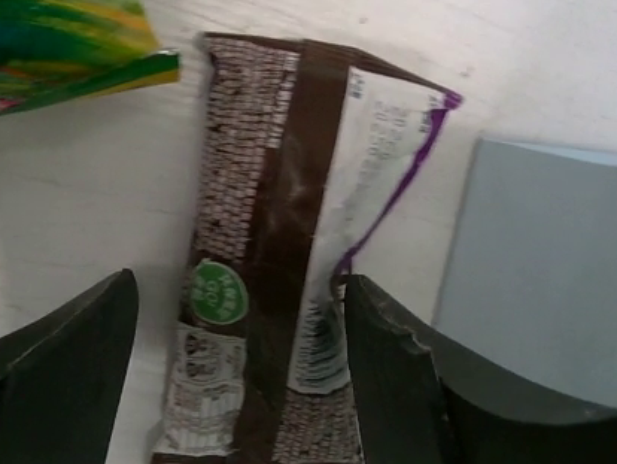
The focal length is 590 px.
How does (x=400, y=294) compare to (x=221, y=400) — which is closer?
(x=221, y=400)

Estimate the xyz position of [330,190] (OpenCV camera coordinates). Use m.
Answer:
(0.005, -0.009, 0.129)

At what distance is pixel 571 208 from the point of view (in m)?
0.137

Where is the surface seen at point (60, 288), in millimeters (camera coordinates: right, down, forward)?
(-62, 14, 141)

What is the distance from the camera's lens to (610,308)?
0.413 feet

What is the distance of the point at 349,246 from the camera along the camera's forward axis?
14.0 centimetres

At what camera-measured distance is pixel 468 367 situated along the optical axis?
90 millimetres

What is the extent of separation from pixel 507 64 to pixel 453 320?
0.074 m

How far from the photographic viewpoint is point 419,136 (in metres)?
0.136

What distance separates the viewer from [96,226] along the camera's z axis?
0.140m

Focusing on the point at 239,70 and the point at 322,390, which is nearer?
the point at 239,70

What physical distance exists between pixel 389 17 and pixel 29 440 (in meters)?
0.125

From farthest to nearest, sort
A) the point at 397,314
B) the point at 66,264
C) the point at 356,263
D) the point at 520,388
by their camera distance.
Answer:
the point at 356,263 > the point at 66,264 > the point at 397,314 > the point at 520,388

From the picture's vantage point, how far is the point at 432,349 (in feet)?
0.318

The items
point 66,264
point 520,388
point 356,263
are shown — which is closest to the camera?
point 520,388

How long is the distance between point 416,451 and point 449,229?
0.101m

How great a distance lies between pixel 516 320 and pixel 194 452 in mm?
93

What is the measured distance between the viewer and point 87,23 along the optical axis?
10.2 cm

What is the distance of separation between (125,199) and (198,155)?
2.1 cm

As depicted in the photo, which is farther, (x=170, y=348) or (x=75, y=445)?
(x=170, y=348)

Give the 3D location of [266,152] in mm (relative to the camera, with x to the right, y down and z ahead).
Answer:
(-9, -17, 127)

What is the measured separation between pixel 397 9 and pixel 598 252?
7.6cm

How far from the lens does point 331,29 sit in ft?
0.479
